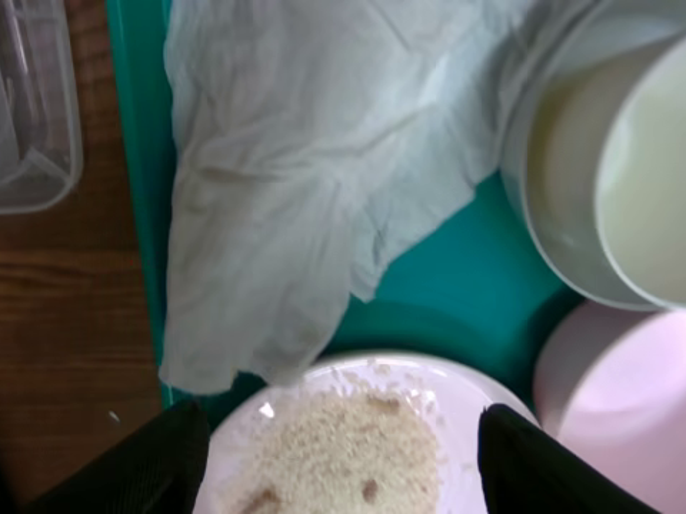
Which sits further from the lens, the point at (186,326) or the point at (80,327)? The point at (80,327)
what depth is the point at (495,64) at 0.183m
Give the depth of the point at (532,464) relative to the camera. 0.070m
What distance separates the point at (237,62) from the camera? 0.151m
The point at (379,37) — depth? 0.159m
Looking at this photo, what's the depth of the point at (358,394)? 0.232m
